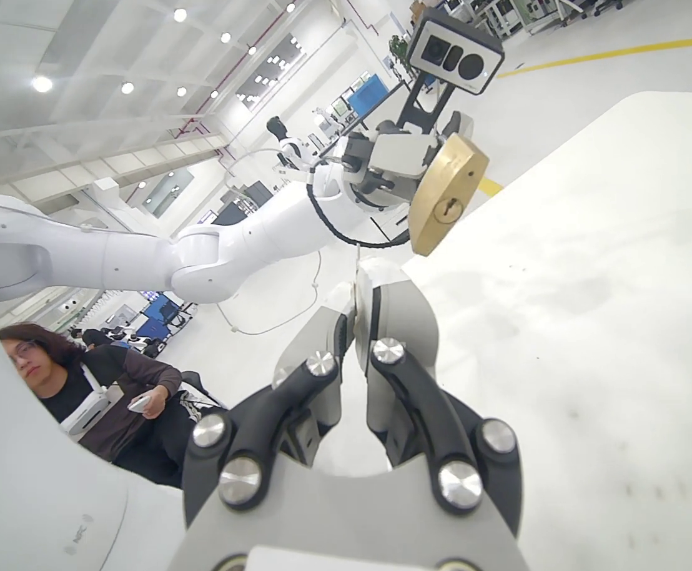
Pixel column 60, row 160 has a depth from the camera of 4.034 meters.
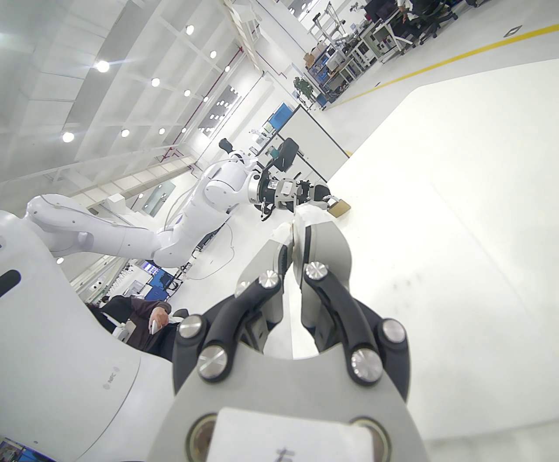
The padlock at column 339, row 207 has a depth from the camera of 0.469 meters.
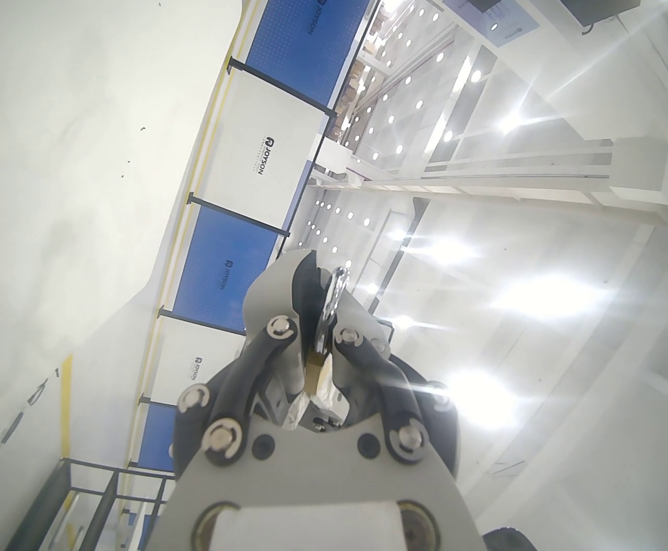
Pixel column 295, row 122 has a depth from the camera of 2.667 meters.
